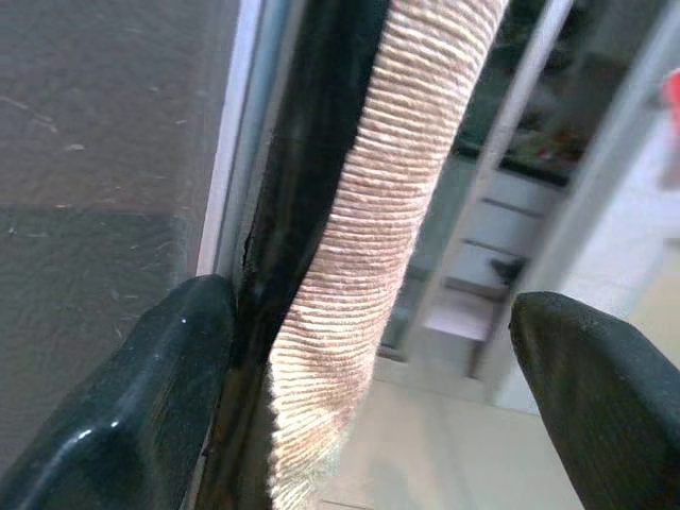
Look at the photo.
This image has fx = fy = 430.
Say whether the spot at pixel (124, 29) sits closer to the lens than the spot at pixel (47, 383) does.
Yes.
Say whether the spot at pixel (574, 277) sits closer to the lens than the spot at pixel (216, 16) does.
No.
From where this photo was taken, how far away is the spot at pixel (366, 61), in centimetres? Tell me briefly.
About 7.5 cm.
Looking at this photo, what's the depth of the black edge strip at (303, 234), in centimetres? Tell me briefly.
Maybe 9.0 cm.
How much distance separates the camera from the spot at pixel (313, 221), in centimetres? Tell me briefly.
Looks like 8.9 cm.
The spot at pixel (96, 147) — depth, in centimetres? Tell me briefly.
Somewhere near 8.7 cm.
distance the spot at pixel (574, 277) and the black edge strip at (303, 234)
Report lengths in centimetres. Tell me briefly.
Around 119.3 cm.
